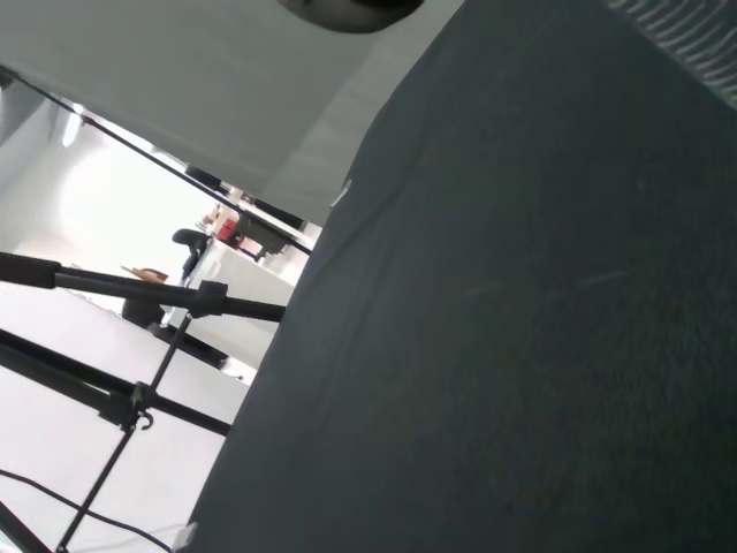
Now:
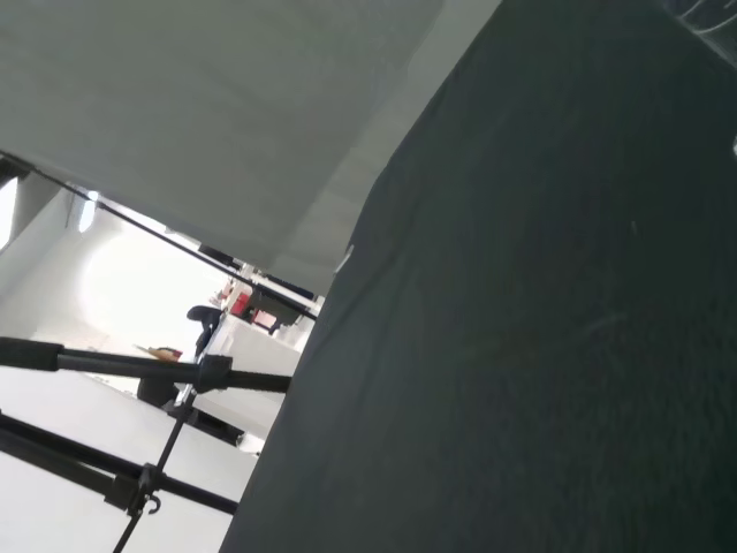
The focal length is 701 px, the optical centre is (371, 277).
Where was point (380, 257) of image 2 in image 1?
[380, 194]
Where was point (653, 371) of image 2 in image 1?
[650, 325]
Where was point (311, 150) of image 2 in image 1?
[306, 76]
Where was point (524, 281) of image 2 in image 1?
[529, 231]
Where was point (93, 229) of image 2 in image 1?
[76, 143]
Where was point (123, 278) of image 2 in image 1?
[108, 196]
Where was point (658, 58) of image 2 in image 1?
[674, 20]
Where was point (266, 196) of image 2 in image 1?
[258, 121]
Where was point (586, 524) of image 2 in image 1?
[579, 457]
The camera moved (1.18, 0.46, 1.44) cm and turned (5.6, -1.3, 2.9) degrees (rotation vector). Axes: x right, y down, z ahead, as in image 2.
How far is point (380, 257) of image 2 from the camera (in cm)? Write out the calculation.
Match in image 1: (380, 194)
Lens distortion: small
Corrected for the turn = (380, 194) rotated by (-5.6, 1.3, -2.9) degrees = (393, 262)
Disparity in x = 393 - 380 = 13 px
Pixels from centre = 393 - 371 = 22 px
Depth = (focal length * move right - pixels from centre * move ahead) / disparity = (701 * 1.18 - 22 * 1.44) / 13 = (827.18 - 31.68) / 13 = 795.5 / 13 = 61.2 cm
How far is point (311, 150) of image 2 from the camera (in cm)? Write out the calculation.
Match in image 1: (306, 76)
Lens distortion: small
Corrected for the turn = (306, 76) rotated by (-5.6, 1.3, -2.9) degrees = (315, 152)
Disparity in x = 315 - 311 = 4 px, too small to triangulate
Depth by eye ≈ 212.9 cm
